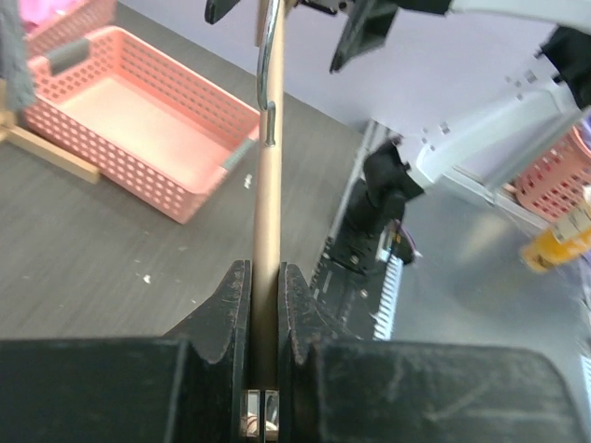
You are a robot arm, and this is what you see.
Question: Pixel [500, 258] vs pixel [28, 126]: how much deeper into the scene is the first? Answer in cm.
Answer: Seen from the camera, pixel [500, 258] lies further off than pixel [28, 126] by about 24.8 centimetres.

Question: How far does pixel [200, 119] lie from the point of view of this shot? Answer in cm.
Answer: The photo places pixel [200, 119] at a depth of 66.4 centimetres.

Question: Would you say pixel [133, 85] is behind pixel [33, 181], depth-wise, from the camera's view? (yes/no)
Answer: Yes.

